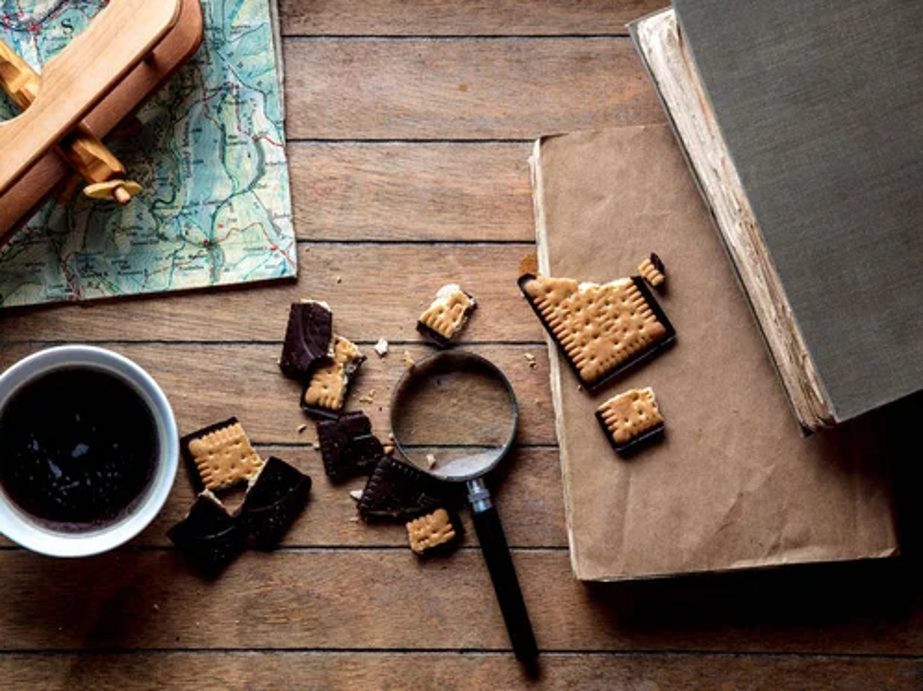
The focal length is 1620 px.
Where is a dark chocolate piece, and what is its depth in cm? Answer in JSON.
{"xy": [275, 501], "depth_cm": 70.4}
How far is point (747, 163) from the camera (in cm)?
66.3
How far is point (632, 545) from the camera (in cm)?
69.1
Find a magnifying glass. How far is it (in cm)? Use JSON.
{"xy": [466, 451], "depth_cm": 70.8}
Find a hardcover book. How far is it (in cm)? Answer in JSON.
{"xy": [697, 391], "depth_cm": 69.5}
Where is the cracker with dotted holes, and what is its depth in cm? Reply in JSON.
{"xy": [599, 323], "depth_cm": 69.3}
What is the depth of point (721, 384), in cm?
69.4
